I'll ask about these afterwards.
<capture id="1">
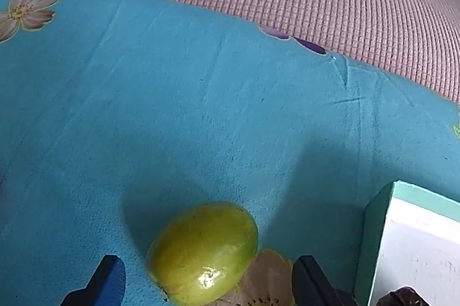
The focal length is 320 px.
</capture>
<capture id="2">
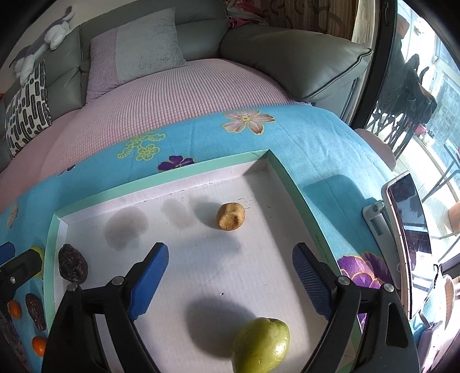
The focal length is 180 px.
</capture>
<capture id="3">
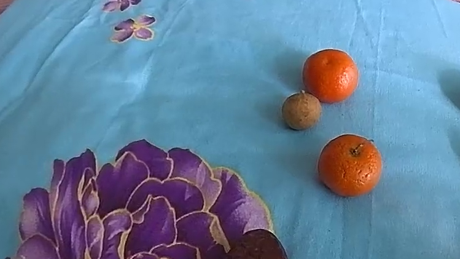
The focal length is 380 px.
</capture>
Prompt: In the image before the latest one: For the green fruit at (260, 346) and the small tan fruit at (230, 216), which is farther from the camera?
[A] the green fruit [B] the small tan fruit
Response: B

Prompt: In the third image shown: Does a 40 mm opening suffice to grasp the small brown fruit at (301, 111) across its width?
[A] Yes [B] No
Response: A

